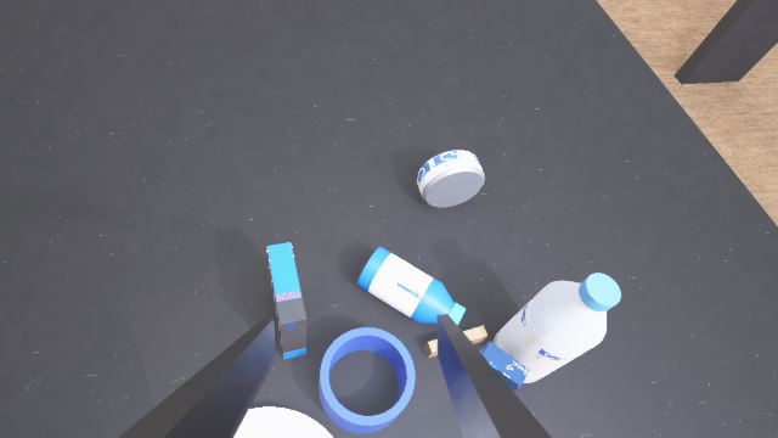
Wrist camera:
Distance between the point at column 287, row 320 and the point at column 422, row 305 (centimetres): 15.5
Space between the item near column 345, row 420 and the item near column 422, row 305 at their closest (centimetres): 3.9
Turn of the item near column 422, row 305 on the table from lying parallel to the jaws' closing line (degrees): 32
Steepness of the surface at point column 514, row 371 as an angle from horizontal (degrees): 1
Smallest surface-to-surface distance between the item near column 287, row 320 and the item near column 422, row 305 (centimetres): 6.9
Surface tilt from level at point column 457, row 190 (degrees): 90
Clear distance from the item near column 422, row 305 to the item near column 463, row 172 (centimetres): 9.7
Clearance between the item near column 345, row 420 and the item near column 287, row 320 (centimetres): 2.3
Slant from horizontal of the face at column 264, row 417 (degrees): 26
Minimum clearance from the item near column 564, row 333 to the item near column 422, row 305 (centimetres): 4.7
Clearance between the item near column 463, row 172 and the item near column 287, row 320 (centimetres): 19.5
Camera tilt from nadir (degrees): 35
